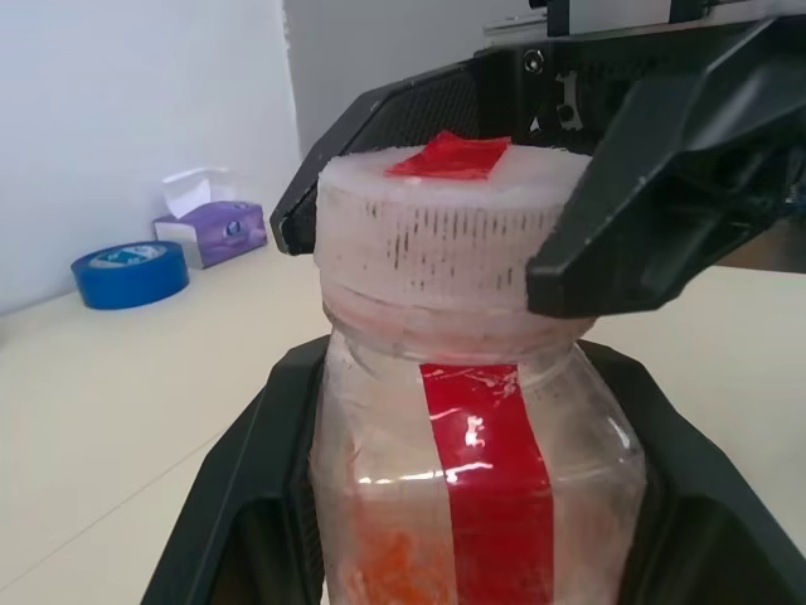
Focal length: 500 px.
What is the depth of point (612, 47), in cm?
10.3
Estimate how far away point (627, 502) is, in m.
0.06
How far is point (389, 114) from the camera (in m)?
0.09
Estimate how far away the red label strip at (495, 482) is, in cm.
5.6
